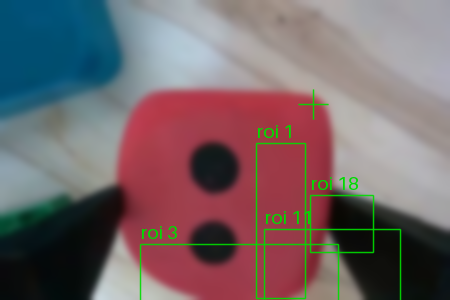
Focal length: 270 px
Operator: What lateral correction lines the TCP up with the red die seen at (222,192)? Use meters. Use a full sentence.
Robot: Measured sideways from the fingers, the position of the red die seen at (222,192) is 0.002 meters to the left.
